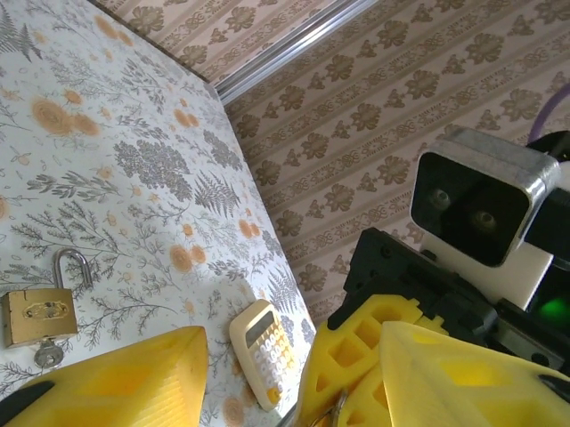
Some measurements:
Q1. To get the brass padlock out of the picture by the longest sideways route, do I slide it left or right?
A1. Right

Q2. Someone meant to say 'the right one' of the brass padlock and the calculator, as the camera sees them, but said 'the left one' by mistake. Which did they intend, the calculator or the brass padlock?
A2. The calculator

Q3. Would an on-camera flash light the brass padlock more strongly than the calculator?
A3. Yes

Q4. Which would a tape measure from the camera show a smaller reading for, the calculator or the brass padlock?
A4. The brass padlock

